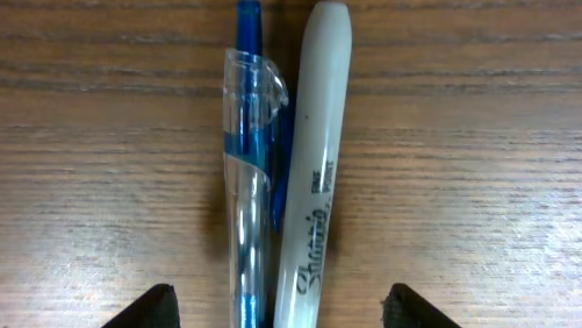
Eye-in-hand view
how far away is the surface at 458,199 from the camera in this shot
10.2 centimetres
What depth does the camera see the surface at 236,256 at?
9.9 centimetres
please estimate depth for the surface at 368,100
9.2 centimetres
Distance, the surface at 458,199 to the surface at 88,239?
10.3 centimetres
